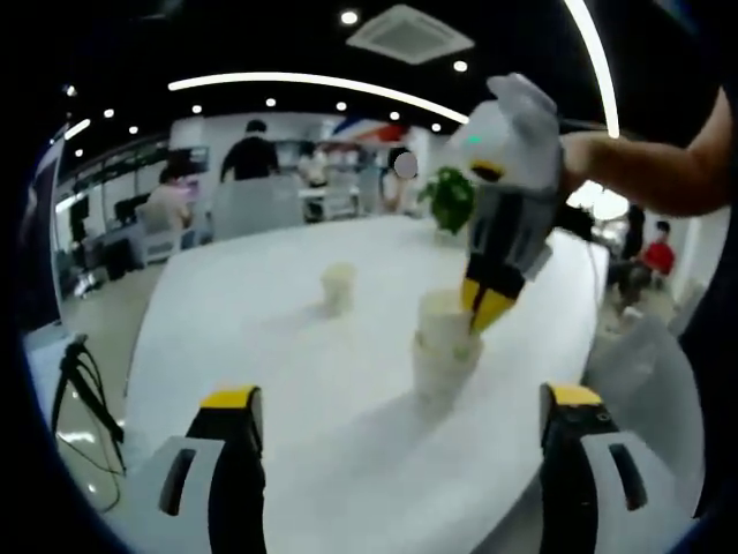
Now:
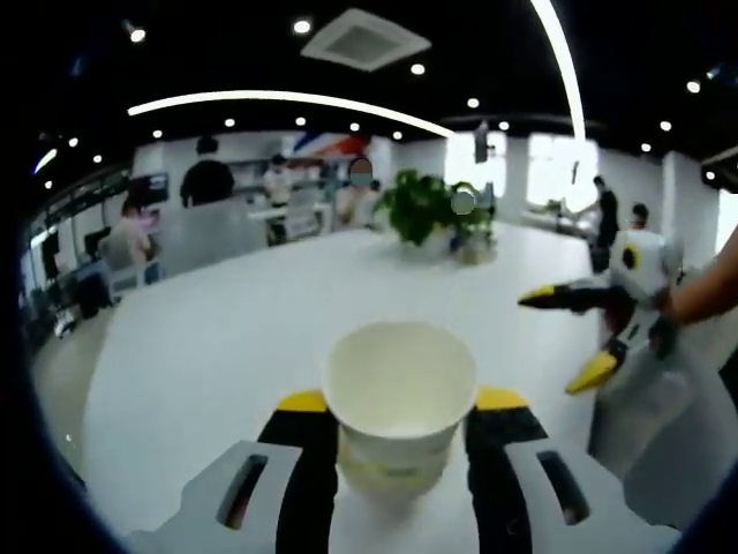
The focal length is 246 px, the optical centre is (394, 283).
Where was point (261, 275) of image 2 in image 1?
[313, 246]
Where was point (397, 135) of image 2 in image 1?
[436, 127]
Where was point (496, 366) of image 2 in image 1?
[512, 330]
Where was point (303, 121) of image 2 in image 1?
[344, 106]
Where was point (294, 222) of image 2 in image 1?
[332, 203]
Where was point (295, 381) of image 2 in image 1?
[356, 325]
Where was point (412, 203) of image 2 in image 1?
[453, 197]
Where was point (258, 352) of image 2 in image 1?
[322, 303]
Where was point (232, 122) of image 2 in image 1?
[273, 103]
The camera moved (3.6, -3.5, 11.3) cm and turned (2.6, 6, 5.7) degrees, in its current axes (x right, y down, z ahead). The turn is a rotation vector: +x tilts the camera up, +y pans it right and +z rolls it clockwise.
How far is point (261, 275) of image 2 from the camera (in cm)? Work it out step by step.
Same point in image 1: (313, 246)
Lens distortion: too large to triangulate
Depth by eye ~ 69.9 cm
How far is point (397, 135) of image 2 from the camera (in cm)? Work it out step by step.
Same point in image 1: (436, 127)
Lens distortion: too large to triangulate
Depth by eye ~ 631.6 cm
